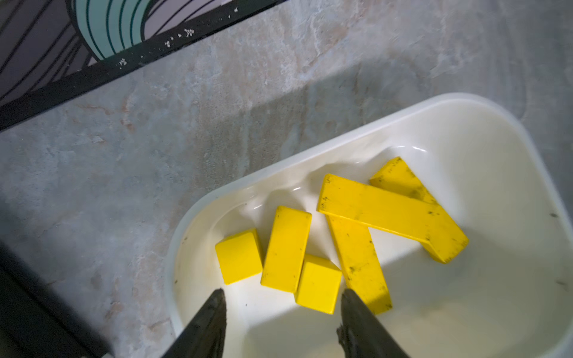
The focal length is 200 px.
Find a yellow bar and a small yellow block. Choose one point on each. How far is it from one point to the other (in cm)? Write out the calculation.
Yellow bar: pixel (389, 211), depth ~ 15.8 cm
Small yellow block: pixel (291, 225), depth ~ 15.6 cm
Difference across the image ~ 7.7 cm
Depth difference = 15.8 - 15.6 = 0.2 cm
Total distance = sqrt(difference across the image**2 + depth difference**2) = sqrt(7.7**2 + 0.2**2) = 7.7 cm
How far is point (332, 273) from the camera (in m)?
0.153
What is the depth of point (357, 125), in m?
0.195
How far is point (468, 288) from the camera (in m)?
0.170
